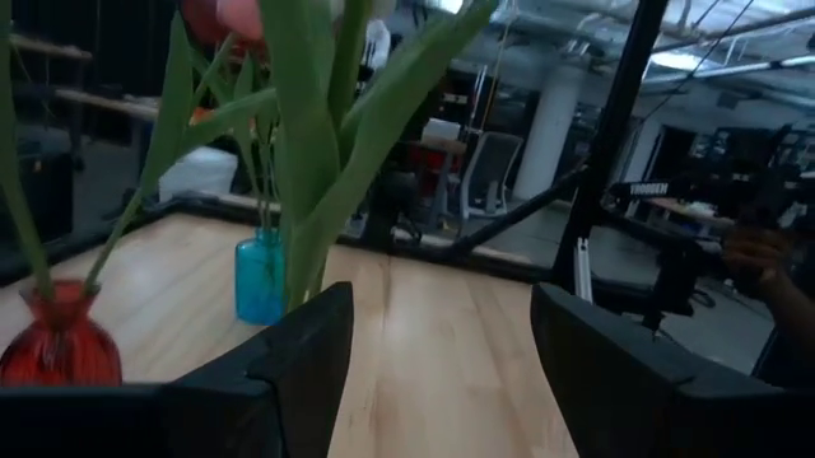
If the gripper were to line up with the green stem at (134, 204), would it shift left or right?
Left
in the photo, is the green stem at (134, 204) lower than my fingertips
No
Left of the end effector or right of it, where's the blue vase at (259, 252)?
Left
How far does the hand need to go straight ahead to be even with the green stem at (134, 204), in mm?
Approximately 147 mm
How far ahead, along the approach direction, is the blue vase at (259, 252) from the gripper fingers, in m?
Approximately 0.311 m
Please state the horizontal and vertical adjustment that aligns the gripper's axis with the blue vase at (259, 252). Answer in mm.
173 mm left and 115 mm down
